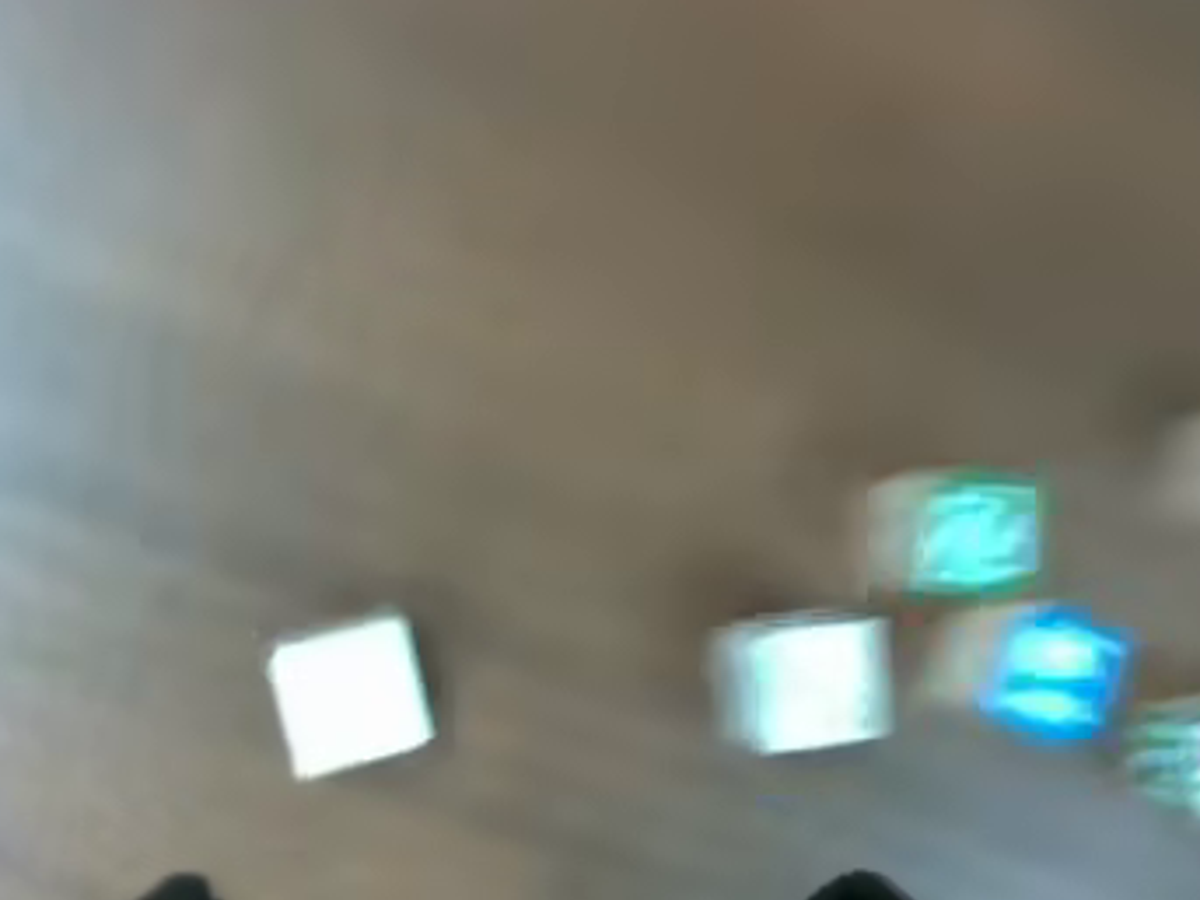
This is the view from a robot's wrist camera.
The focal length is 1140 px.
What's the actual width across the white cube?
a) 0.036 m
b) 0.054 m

a)

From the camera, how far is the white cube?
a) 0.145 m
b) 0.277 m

b)

